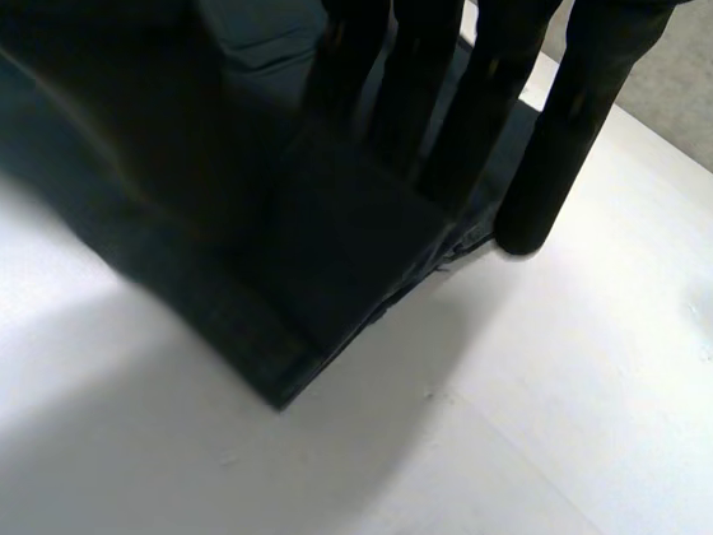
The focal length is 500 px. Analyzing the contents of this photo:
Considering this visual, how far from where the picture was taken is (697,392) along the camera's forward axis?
0.714 ft

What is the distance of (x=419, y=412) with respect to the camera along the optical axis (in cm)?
14.9

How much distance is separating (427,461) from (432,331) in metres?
0.048

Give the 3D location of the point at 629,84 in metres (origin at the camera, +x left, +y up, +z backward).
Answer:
(-0.311, 0.208, -0.563)

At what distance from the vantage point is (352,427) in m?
0.136

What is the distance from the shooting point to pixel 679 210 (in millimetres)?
386

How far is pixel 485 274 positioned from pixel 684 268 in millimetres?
177

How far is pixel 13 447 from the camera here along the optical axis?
100 mm

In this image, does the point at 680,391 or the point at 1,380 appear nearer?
the point at 1,380

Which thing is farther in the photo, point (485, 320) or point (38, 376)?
point (485, 320)

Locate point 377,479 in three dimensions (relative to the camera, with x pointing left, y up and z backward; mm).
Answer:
(-5, -54, -129)

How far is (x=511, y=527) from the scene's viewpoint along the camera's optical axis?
135 mm

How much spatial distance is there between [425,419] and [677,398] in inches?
5.10

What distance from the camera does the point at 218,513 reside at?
0.354 ft

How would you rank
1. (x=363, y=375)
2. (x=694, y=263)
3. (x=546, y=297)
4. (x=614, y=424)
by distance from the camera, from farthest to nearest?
(x=694, y=263) → (x=546, y=297) → (x=614, y=424) → (x=363, y=375)

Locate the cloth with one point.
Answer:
(324, 250)

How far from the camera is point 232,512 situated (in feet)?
0.359

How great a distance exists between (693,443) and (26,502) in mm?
217
